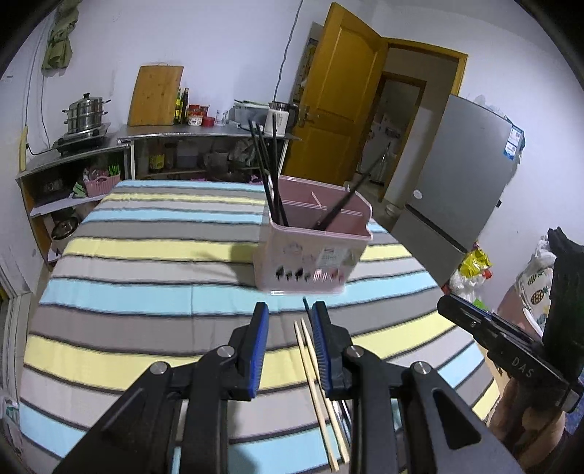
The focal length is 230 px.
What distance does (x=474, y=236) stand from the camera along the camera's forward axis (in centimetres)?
89.3

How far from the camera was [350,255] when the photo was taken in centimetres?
30.7

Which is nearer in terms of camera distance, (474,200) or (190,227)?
(190,227)

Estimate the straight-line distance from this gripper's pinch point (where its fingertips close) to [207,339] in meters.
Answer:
0.157

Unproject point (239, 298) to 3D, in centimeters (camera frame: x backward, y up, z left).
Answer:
(-29.5, -6.5, 6.6)

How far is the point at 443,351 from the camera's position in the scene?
11.42 inches

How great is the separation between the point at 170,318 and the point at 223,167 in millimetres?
1456

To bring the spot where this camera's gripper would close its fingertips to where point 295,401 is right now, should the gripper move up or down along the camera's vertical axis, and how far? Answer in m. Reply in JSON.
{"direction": "down", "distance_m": 0.128}

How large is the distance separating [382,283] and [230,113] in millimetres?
1618

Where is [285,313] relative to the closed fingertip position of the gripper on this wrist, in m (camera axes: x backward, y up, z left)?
(-0.166, -0.051, 0.004)

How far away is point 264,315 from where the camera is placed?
0.110 metres

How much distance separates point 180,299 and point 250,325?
0.686 feet

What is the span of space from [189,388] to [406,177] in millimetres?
3275

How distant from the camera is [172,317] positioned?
9.50 inches

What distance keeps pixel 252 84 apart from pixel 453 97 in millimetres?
1403

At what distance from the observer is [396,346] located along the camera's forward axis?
0.941ft

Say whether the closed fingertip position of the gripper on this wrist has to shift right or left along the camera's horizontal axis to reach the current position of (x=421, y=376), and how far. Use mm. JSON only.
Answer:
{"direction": "right", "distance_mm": 47}

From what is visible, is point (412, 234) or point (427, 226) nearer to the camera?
point (427, 226)

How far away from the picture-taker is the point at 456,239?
3.218ft

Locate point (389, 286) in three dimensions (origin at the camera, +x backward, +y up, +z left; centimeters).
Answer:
(-39.1, -6.7, -18.9)

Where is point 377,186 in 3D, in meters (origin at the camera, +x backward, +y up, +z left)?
(-3.630, 1.132, -1.567)

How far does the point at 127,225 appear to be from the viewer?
1.109ft

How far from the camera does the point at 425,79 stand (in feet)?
6.198

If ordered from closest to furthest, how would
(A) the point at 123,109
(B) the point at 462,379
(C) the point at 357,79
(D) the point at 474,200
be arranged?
(B) the point at 462,379 → (D) the point at 474,200 → (A) the point at 123,109 → (C) the point at 357,79

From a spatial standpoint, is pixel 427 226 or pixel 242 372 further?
pixel 427 226

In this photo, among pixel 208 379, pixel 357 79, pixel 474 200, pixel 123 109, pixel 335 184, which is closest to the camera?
pixel 208 379

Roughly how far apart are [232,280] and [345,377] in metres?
0.271
